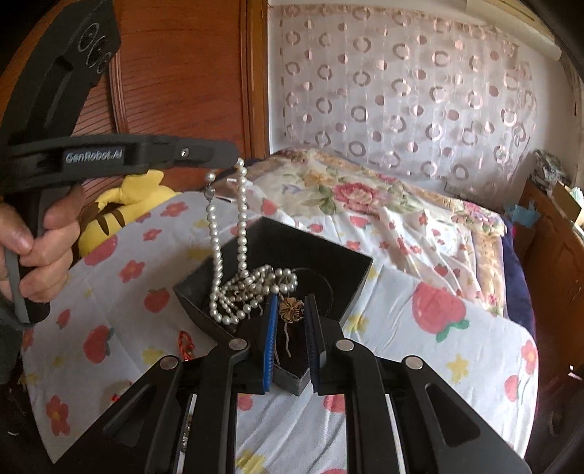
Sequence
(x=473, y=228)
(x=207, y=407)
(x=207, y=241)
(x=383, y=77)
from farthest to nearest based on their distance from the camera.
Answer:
(x=383, y=77), (x=473, y=228), (x=207, y=241), (x=207, y=407)

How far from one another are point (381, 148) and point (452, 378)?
1.882 metres

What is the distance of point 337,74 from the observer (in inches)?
56.59

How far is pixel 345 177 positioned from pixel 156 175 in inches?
34.00

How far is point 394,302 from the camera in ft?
0.727

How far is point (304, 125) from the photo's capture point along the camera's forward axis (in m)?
1.885

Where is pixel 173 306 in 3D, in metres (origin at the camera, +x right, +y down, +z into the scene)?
(-0.130, 0.067, 0.217)

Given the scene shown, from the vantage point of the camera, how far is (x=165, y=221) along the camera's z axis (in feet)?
1.123

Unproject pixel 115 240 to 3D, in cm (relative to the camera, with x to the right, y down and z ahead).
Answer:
(-30.9, -1.0, 30.6)

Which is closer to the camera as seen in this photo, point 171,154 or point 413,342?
point 171,154

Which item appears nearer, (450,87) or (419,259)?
(419,259)

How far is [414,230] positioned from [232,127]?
99.4cm

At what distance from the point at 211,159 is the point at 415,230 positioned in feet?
2.656

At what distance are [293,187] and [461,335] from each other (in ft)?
2.883

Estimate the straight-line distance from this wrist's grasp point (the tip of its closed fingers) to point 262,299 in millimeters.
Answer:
70

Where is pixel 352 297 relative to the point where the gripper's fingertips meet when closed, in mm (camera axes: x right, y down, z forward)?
(45, 2, 31)

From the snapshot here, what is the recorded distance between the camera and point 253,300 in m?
0.195

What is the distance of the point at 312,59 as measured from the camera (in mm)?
1433

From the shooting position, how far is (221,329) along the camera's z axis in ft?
0.458

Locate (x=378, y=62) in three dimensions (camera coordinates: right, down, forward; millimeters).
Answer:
(677, -1425, 1209)

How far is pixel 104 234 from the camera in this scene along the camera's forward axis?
0.461 metres

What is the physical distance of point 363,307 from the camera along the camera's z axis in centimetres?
21.9

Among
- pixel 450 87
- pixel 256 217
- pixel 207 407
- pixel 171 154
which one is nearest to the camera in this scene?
pixel 207 407

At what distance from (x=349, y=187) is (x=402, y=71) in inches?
47.81

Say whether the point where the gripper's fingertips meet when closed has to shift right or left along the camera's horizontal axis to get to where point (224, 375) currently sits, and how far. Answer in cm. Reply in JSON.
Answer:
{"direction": "left", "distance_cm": 2.2}

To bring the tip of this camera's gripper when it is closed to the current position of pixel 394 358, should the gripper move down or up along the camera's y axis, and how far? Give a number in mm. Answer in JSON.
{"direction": "down", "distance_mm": 68}
